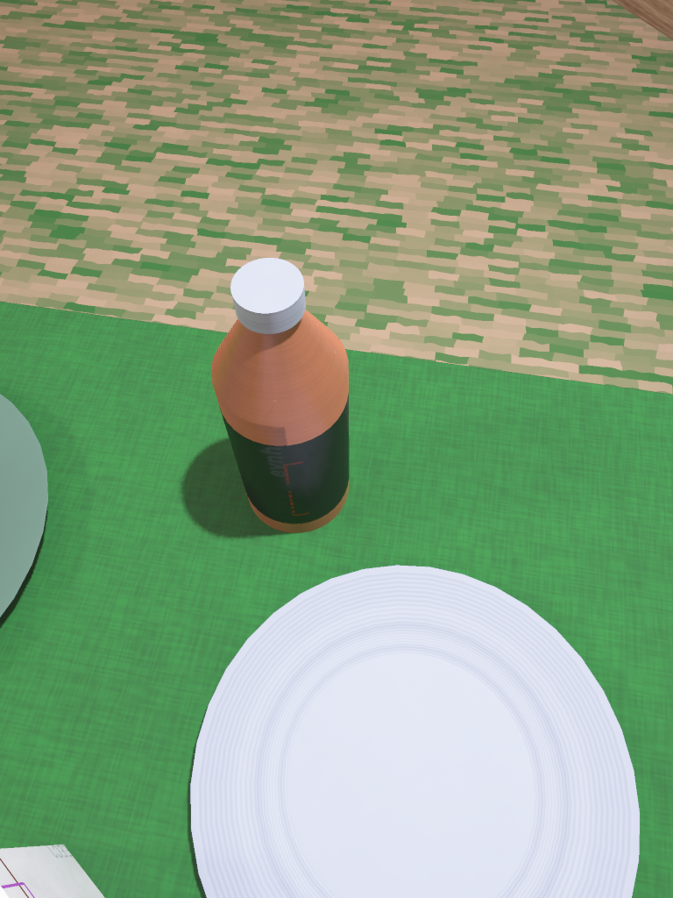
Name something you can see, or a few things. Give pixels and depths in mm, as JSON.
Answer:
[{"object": "bottle", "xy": [284, 400], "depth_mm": 304}]

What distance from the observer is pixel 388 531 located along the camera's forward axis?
424mm

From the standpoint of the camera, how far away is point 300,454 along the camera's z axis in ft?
1.106

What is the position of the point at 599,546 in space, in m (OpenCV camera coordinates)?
(0.162, 0.060, 0.417)

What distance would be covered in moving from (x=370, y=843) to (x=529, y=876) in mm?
78

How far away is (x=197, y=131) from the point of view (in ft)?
6.737

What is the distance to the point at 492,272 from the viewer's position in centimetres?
176.0

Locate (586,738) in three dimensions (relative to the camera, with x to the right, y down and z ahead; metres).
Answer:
(0.130, 0.151, 0.353)

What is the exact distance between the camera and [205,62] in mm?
2223

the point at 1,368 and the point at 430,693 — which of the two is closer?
the point at 430,693

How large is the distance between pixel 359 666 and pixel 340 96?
2128 millimetres

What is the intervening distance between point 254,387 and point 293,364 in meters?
0.021

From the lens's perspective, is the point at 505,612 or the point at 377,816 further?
the point at 505,612

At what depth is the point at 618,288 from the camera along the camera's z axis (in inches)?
67.93

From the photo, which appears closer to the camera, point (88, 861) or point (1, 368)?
point (88, 861)

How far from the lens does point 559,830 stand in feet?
1.106

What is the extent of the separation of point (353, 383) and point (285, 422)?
17.6 centimetres

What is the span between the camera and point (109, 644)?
1.291 ft
